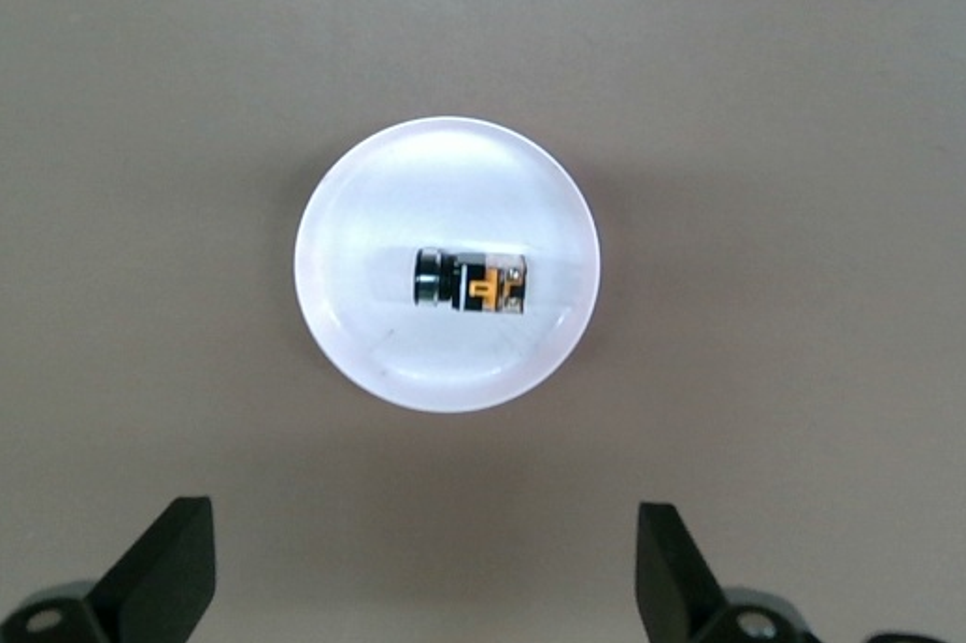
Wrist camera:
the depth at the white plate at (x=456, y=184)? about 43.7 cm
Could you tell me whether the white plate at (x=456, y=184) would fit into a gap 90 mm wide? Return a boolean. false
